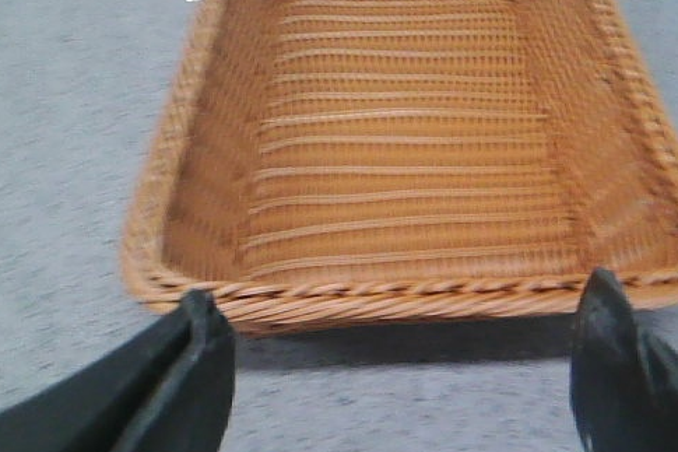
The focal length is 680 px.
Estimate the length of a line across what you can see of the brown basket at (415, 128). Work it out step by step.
Physical span ≈ 24.3 cm
Edge pixels: (159, 124), (654, 92)
Apparent span = √((654 − 159)² + (124 − 92)²) = 496 px
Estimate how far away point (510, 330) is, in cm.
32.6
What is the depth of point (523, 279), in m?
0.27
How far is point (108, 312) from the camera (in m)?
0.33
